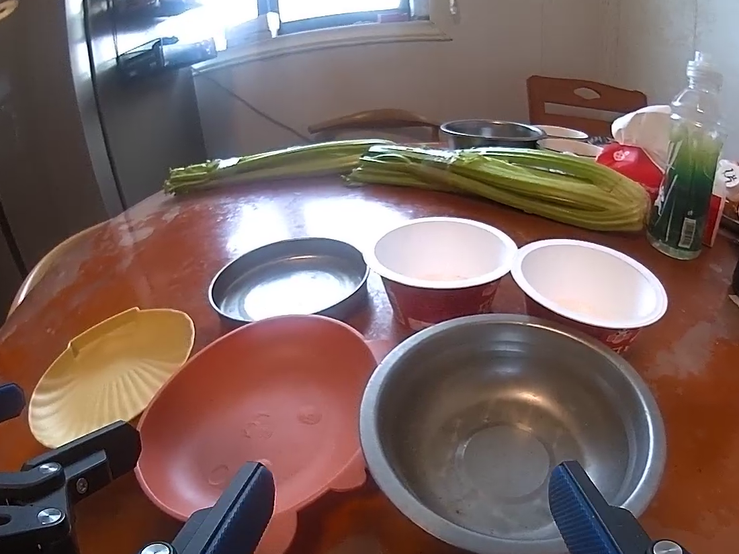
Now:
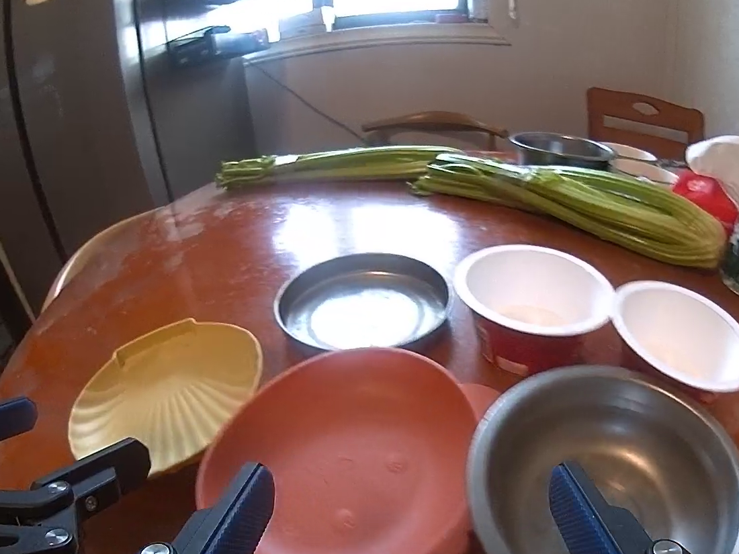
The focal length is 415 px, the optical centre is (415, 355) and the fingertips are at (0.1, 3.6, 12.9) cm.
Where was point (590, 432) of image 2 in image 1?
[492, 377]
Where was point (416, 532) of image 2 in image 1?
[322, 470]
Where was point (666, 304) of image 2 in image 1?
[574, 259]
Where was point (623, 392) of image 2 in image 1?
[521, 336]
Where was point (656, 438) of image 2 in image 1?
[560, 378]
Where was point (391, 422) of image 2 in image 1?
[304, 379]
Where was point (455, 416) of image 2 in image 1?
[361, 370]
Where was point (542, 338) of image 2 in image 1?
[444, 294]
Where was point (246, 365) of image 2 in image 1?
[181, 344]
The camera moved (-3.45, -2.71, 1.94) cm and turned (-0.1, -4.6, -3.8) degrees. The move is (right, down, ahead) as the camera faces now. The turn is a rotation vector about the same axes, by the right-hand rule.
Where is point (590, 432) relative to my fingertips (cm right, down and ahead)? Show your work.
In image 1: (492, 377)
Lens distortion: too large to triangulate
Depth ≈ 21.3 cm
Right of the camera ≈ 9.7 cm
Down from the camera ≈ 4.3 cm
Offset = (right, down, depth) - fingertips = (9.7, 4.3, 21.3) - (0.1, 3.6, 12.9) = (9.6, 0.7, 8.4) cm
If I closed now, would that point be between the fingertips? no
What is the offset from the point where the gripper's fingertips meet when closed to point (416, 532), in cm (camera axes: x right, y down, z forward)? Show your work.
In image 1: (322, 470)
Lens distortion: small
Corrected for the turn = (322, 470) rotated by (0.1, 4.6, 3.8) degrees = (349, 462)
Shift in y = 462 - 532 = -70 px
Pixels from centre = 462 - 355 = 107 px
Depth = (focal length * move down - pixels from centre * move ahead) / shift = (415 * (-2.71) - 107 * 1.94) / (-70) = (-1124.65 - 207.58) / (-70) = -1332.23 / (-70) = 19.0 cm
Right of the camera ≈ 0.0 cm
Down from the camera ≈ 8.6 cm
Offset = (right, down, depth) - fingertips = (0.0, 8.6, 19.0) - (0.1, 3.6, 12.9) = (-0.1, 5.0, 6.1) cm
If I closed now, would that point be between the fingertips? no
